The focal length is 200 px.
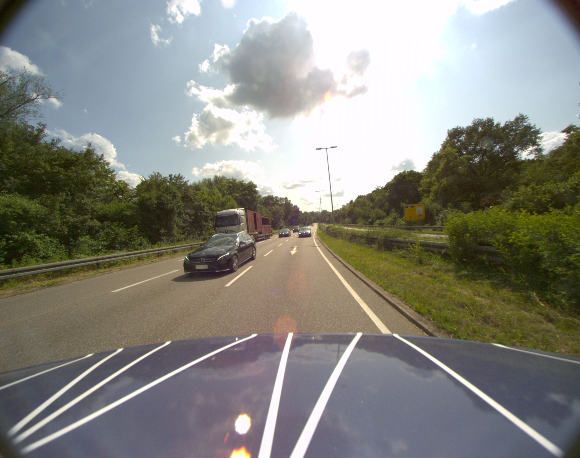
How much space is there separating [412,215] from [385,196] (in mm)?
44186

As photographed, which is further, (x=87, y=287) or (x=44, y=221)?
(x=44, y=221)

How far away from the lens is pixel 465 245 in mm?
4494

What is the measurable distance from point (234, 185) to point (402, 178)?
50.9 meters

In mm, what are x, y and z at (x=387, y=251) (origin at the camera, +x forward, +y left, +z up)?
(8860, -4194, -896)

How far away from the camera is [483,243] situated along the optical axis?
4.36 m

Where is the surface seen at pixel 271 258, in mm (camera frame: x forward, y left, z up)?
(11228, 1093, -1522)

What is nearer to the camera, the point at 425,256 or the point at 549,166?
the point at 425,256

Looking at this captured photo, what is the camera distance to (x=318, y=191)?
52.5 meters

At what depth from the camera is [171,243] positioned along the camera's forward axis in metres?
19.6

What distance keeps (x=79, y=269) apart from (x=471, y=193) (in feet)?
157

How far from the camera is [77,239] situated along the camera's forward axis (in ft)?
41.2

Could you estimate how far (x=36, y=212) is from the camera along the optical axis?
10452 mm

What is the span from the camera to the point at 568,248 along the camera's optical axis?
2937 mm

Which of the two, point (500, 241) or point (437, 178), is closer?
point (500, 241)

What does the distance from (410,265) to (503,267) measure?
2.79 m

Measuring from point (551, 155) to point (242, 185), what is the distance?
58.5 metres

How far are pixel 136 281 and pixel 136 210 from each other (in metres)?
11.6

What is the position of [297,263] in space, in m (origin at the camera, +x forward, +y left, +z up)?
(9.35, -0.27, -1.48)

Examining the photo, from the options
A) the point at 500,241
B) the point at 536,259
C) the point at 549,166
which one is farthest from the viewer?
the point at 549,166

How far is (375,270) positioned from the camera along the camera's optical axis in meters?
6.62

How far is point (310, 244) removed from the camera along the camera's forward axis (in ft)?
60.0

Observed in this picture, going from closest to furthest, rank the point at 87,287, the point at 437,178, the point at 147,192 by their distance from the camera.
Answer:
the point at 87,287 → the point at 147,192 → the point at 437,178
